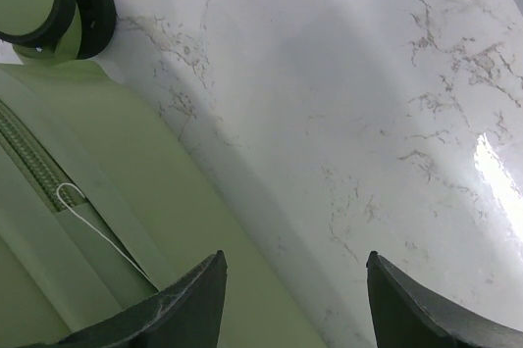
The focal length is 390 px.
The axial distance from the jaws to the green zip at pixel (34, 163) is 2 centimetres.
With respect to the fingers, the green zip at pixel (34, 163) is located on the left.
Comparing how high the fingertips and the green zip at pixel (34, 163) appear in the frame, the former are lower.
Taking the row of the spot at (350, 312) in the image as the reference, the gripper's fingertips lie above it.
